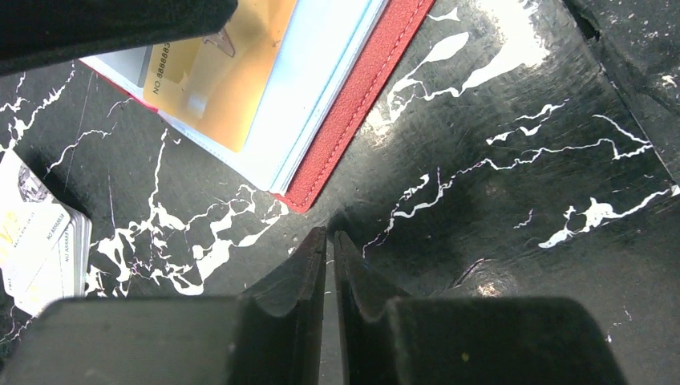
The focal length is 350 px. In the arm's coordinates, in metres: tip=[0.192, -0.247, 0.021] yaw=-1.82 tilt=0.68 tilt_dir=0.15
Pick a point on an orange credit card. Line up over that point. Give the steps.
Orange credit card: pixel (208, 72)
Where the gripper would land: (332, 232)
Error right in the image ≈ -0.050 m
Error up in the image ≈ 0.068 m
Image right, in the arm's axes = (cos(yaw), sin(yaw)) = (cos(-1.82), sin(-1.82)) = (-0.247, -0.969)
Image up, in the arm's axes = (-sin(yaw), cos(yaw)) = (0.969, -0.247)
Move = error right × image right + error up × image up = -0.050 × (-0.247, -0.969) + 0.068 × (0.969, -0.247) = (0.078, 0.032) m
Target = tip + move = (0.192, -0.247) + (0.078, 0.032) = (0.270, -0.215) m
Distance to move = √(0.078² + 0.032²) = 0.084 m
Lined up to begin with (within 0.02 m)? 0.084 ≥ 0.02, so no
